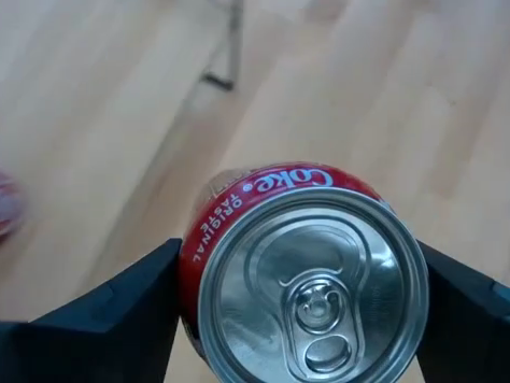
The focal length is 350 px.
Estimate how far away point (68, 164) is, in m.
0.266
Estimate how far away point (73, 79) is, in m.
0.276
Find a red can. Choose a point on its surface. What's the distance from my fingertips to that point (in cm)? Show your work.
Where the fingertips would meet: pixel (278, 253), depth ≈ 11.0 cm
Red can: pixel (302, 270), depth ≈ 8.0 cm
Forward = object depth - fingertip depth = 8.0 - 11.0 = -3.0 cm
Right of the fingertips ≈ 0.3 cm
Down from the fingertips ≈ -0.1 cm
Distance = √(forward² + right² + down²) = √((-3.0)² + 0.3² + (-0.1)²) = 3.0 cm
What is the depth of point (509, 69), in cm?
47.6
